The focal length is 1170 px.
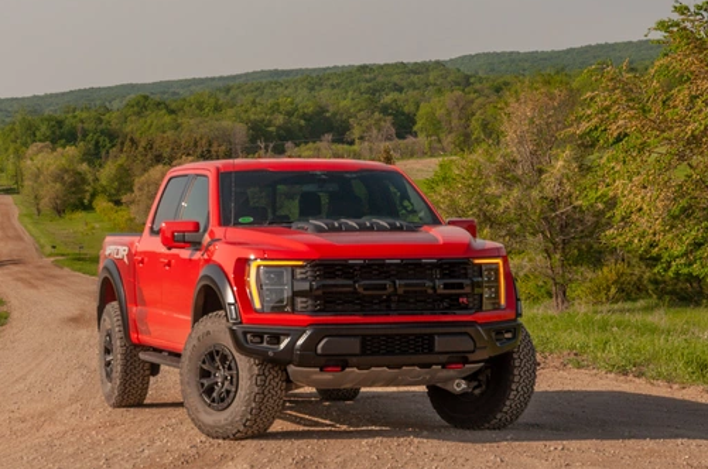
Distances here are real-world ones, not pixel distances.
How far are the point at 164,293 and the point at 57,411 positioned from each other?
2.42m

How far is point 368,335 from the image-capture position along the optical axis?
28.4 ft

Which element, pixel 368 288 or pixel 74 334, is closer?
pixel 368 288

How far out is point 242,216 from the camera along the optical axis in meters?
9.70

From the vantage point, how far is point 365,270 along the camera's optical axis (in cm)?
872

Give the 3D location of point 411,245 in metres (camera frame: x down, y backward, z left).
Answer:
(0.08, -8.82, -0.44)

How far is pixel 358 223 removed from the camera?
9363 millimetres

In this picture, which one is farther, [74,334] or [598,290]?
[598,290]

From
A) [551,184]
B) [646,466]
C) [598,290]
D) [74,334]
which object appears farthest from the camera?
[598,290]

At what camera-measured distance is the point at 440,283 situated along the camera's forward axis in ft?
29.1

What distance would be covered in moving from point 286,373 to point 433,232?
164 cm

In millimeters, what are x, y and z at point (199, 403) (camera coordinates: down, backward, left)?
(1339, -9188, 1222)

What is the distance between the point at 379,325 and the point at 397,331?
0.47 feet

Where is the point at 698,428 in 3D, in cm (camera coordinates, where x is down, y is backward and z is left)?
(171, -1028, -302)

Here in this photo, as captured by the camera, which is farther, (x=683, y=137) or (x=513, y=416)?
(x=683, y=137)

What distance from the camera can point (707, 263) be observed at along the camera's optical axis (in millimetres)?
32557

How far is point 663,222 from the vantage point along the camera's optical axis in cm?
3323

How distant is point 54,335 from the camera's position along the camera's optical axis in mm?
27913

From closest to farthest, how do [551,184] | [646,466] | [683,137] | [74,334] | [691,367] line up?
[646,466], [691,367], [74,334], [683,137], [551,184]

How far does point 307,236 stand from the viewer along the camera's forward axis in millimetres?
8939

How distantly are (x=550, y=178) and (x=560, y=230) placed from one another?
3270 mm

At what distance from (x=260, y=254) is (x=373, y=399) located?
12.7ft

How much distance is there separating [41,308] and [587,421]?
3472 cm
